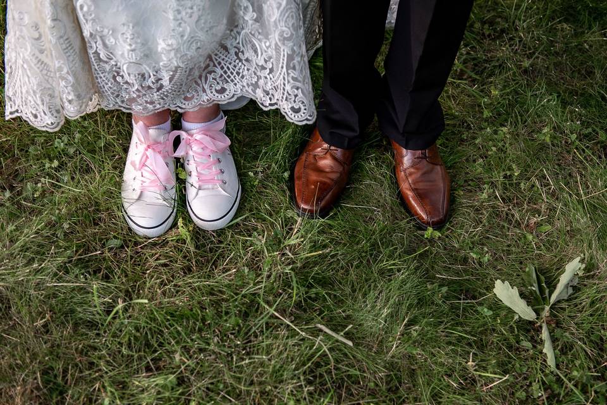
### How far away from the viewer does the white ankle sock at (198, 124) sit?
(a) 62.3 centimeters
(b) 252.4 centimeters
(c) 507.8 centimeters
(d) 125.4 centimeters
(d)

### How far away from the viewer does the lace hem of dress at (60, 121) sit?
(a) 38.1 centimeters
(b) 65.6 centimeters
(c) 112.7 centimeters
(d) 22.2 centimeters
(c)

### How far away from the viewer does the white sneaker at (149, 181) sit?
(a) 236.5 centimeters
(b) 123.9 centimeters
(b)

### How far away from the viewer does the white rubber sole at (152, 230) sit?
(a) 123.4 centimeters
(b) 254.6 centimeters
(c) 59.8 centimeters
(a)

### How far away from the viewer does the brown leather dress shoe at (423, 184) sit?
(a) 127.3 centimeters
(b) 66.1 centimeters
(a)

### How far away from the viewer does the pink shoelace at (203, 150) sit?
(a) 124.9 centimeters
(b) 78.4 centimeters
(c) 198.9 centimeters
(a)

